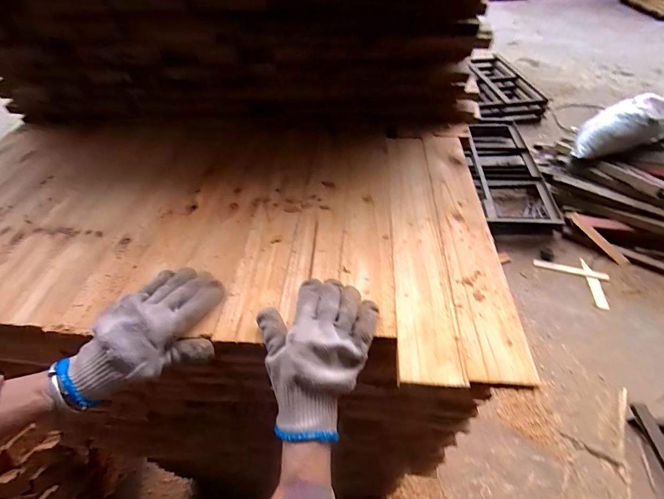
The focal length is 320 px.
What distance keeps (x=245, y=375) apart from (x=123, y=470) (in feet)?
5.048

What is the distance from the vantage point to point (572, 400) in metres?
1.799

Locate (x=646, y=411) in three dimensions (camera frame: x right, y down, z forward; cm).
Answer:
(167.6, 86.5, 171.1)

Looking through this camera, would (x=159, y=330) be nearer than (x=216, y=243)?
Yes

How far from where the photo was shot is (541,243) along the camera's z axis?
2.448 meters

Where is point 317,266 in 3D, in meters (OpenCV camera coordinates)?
(-0.020, 0.023, 0.442)

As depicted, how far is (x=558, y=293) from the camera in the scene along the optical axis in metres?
2.261

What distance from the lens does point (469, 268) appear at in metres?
0.428

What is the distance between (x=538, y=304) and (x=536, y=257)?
415 millimetres

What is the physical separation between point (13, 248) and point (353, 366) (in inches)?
21.43

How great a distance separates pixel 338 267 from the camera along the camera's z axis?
1.439 ft

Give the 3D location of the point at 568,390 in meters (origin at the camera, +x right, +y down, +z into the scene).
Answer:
(1.352, 0.802, 1.835)

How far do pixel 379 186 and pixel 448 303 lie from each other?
0.243 metres

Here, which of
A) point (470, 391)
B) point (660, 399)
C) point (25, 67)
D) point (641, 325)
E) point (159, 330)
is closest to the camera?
point (159, 330)

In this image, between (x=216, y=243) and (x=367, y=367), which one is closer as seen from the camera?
(x=367, y=367)

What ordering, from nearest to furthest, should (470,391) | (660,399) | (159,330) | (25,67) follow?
(159,330) → (470,391) → (25,67) → (660,399)

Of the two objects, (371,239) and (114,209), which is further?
(114,209)

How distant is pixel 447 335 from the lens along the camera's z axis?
0.366 metres

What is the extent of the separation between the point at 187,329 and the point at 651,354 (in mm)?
2718

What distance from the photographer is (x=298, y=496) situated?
0.960 ft

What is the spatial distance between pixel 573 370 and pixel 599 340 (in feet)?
1.108

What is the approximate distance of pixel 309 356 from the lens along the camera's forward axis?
1.077ft

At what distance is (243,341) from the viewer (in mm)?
376
